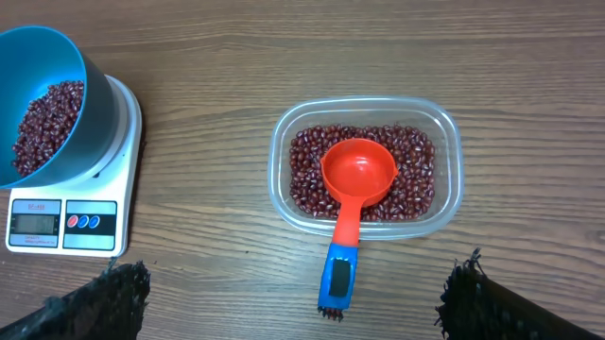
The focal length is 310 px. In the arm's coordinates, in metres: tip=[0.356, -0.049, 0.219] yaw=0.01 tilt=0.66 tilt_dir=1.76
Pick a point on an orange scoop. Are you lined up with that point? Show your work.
Orange scoop: pixel (357, 161)
Spot straight below the gripper: (326, 256)
Error right in the image ≈ 0.028 m
Error up in the image ≈ 0.086 m
Image right, in the arm's axes = (cos(yaw), sin(yaw)) = (cos(0.01), sin(0.01)) = (1.000, 0.010)
Image up, in the arm's axes = (-sin(yaw), cos(yaw)) = (-0.010, 1.000)
Move = error right · image right + error up · image up = 0.028 · (1.000, 0.010) + 0.086 · (-0.010, 1.000) = (0.027, 0.086) m
Target = tip + move = (0.356, -0.049) + (0.027, 0.086) = (0.383, 0.037) m
Length of the move = √(0.027² + 0.086²) = 0.090 m
Lined up (within 0.02 m)? 0.090 ≥ 0.02, so no
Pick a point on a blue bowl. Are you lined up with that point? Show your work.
Blue bowl: pixel (43, 60)
Spot straight below the gripper: (326, 256)
Error right in the image ≈ -0.321 m
Error up in the image ≈ 0.207 m
Image right, in the arm's axes = (cos(yaw), sin(yaw)) = (cos(0.01), sin(0.01)) = (1.000, 0.010)
Image up, in the arm's axes = (-sin(yaw), cos(yaw)) = (-0.010, 1.000)
Move = error right · image right + error up · image up = -0.321 · (1.000, 0.010) + 0.207 · (-0.010, 1.000) = (-0.323, 0.204) m
Target = tip + move = (0.356, -0.049) + (-0.323, 0.204) = (0.033, 0.155) m
Length of the move = √((-0.323)² + 0.204²) = 0.382 m
Lined up (within 0.02 m)? 0.382 ≥ 0.02, so no
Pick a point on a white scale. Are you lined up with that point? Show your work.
White scale: pixel (68, 215)
Spot straight below the gripper: (326, 256)
Error right in the image ≈ -0.303 m
Error up in the image ≈ 0.035 m
Image right, in the arm's axes = (cos(yaw), sin(yaw)) = (cos(0.01), sin(0.01)) = (1.000, 0.010)
Image up, in the arm's axes = (-sin(yaw), cos(yaw)) = (-0.010, 1.000)
Move = error right · image right + error up · image up = -0.303 · (1.000, 0.010) + 0.035 · (-0.010, 1.000) = (-0.303, 0.032) m
Target = tip + move = (0.356, -0.049) + (-0.303, 0.032) = (0.053, -0.017) m
Length of the move = √((-0.303)² + 0.032²) = 0.305 m
Lined up (within 0.02 m)? 0.305 ≥ 0.02, so no
